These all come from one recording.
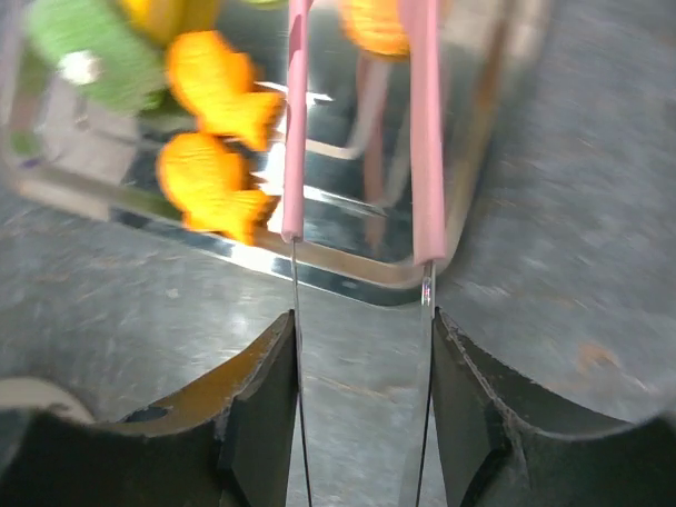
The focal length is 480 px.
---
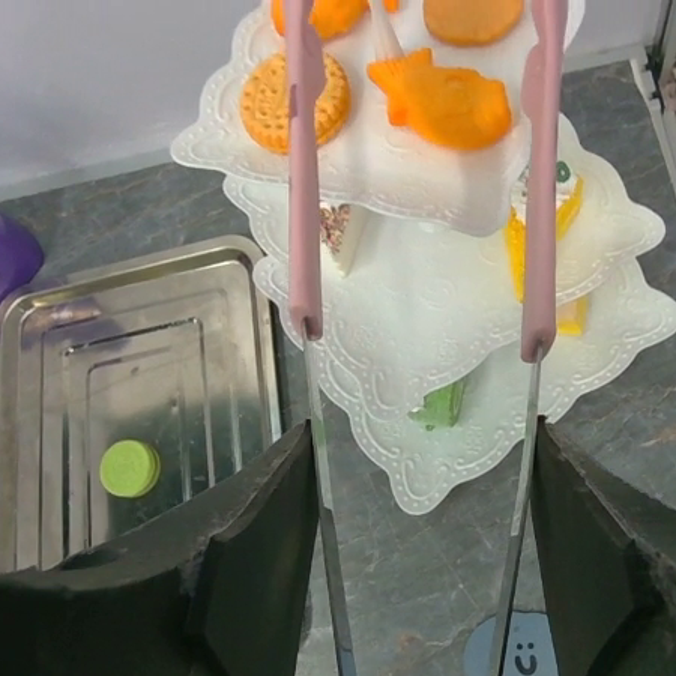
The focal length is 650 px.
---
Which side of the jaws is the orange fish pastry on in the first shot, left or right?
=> left
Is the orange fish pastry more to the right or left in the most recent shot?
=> right
